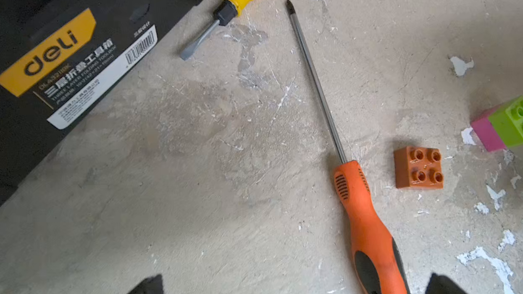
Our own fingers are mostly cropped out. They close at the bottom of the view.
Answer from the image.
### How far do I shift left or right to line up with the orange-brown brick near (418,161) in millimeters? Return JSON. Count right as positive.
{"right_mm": 99}

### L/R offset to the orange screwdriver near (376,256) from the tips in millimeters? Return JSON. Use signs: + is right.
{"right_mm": 53}

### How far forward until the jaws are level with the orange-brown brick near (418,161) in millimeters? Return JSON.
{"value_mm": 136}

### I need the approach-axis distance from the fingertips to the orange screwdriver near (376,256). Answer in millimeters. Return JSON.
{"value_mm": 74}

